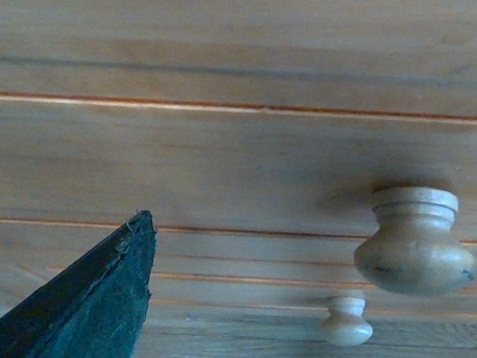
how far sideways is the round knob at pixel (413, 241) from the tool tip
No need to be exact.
13 millimeters to the right.

